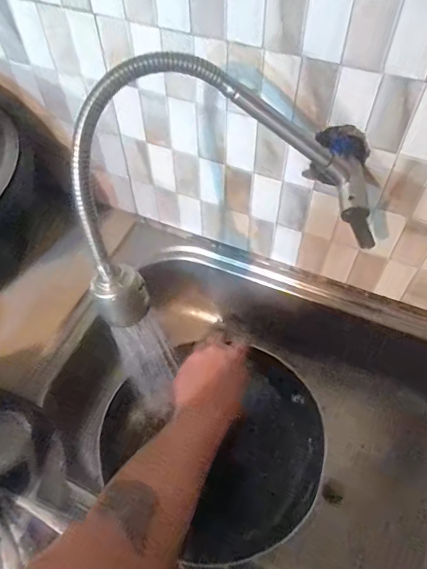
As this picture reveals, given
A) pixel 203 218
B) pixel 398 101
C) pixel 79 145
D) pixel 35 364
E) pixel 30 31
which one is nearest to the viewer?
pixel 79 145

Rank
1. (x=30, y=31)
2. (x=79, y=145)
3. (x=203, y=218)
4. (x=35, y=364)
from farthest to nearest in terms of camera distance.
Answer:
(x=203, y=218)
(x=35, y=364)
(x=30, y=31)
(x=79, y=145)

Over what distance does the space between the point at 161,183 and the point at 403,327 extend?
0.399 m

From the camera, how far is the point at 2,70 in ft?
1.905

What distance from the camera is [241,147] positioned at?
51.4cm

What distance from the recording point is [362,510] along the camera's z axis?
617 mm

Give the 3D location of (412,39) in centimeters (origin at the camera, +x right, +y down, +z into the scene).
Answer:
(16.2, -20.0, 35.8)

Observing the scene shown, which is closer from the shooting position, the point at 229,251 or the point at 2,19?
the point at 2,19

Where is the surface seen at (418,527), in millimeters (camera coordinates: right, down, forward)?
(272, 323, 584)

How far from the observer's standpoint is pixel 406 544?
578mm

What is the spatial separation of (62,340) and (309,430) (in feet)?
1.140

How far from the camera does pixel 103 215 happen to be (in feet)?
2.345

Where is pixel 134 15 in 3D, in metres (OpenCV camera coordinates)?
(-0.079, -0.269, 0.440)

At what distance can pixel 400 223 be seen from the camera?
50.6cm

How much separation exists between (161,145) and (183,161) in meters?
0.034

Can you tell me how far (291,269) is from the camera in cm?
65.0

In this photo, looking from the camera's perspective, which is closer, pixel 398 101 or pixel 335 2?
pixel 335 2

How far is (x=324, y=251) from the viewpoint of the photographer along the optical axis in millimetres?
591

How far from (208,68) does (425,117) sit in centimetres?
20.4

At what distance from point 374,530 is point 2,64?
2.610ft

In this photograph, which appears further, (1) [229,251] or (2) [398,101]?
(1) [229,251]

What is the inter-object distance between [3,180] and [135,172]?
17.6 cm

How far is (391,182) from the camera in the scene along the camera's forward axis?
468 mm
